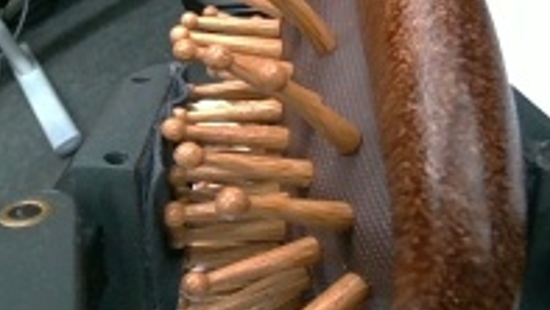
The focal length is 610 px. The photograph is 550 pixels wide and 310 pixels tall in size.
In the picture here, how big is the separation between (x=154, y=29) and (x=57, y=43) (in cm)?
30.3

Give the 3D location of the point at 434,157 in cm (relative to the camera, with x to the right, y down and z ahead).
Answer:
(1.7, 0.0, 6.4)

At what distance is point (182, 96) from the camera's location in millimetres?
104

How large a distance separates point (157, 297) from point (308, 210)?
0.026 meters

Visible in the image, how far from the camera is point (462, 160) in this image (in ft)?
0.207

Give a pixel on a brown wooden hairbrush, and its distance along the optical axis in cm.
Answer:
(422, 127), 6.4 cm

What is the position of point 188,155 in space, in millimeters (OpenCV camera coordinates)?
(-12, 0, 88)

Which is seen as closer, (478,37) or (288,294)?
(478,37)

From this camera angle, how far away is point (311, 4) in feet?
0.326

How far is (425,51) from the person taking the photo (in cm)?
6.6

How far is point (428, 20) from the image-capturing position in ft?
0.220

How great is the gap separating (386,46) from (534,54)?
0.341 metres

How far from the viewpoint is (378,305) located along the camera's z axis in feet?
0.245

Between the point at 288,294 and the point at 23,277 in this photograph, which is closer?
the point at 23,277

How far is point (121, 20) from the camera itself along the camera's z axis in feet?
5.539

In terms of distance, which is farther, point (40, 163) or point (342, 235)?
point (40, 163)

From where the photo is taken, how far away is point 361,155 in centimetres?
7.9
